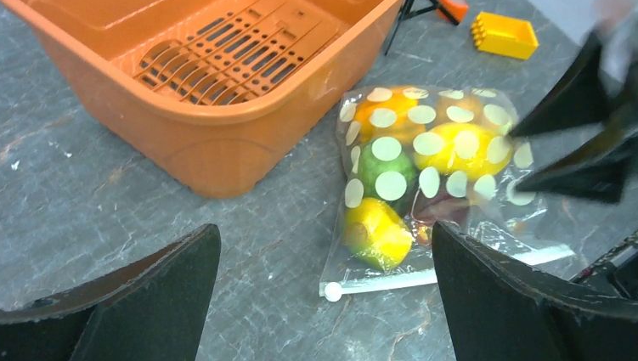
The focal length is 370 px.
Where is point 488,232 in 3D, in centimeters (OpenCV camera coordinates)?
(17.7, 5.4, 37.7)

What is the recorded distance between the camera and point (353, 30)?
32.6 centimetres

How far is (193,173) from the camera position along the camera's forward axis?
0.34m

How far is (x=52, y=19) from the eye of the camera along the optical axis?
0.36 m

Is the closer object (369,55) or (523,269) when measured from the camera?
(523,269)

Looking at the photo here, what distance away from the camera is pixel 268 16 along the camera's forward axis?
1.780ft

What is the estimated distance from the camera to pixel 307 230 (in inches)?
15.79

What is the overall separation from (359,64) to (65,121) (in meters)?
0.34

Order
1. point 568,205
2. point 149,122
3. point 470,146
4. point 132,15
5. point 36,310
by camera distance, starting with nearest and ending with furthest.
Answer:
point 36,310 < point 149,122 < point 470,146 < point 132,15 < point 568,205

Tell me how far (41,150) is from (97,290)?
0.40m

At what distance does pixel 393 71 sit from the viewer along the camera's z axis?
0.56m

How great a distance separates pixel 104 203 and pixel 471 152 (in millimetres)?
376

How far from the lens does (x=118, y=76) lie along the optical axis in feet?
0.83

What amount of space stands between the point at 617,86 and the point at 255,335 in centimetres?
35.9

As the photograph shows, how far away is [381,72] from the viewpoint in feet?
1.82

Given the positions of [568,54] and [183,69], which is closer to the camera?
[183,69]

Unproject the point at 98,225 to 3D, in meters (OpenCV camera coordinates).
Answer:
(-0.218, 0.045, 0.367)

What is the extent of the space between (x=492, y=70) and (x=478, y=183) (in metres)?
0.33

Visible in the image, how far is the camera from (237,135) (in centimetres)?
28.8

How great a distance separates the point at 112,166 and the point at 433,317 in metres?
0.38

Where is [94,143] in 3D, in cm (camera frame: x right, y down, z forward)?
(-24.9, -4.1, 41.4)

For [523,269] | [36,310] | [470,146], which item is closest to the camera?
[36,310]

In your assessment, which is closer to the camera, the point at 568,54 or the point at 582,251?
the point at 582,251
